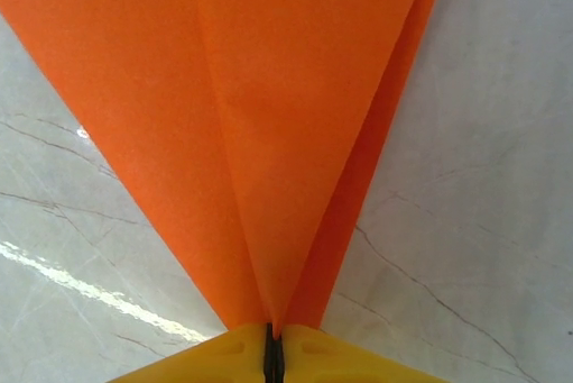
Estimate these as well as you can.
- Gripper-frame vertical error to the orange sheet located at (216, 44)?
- up 6.0 cm
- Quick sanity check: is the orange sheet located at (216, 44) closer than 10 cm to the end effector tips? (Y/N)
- Y
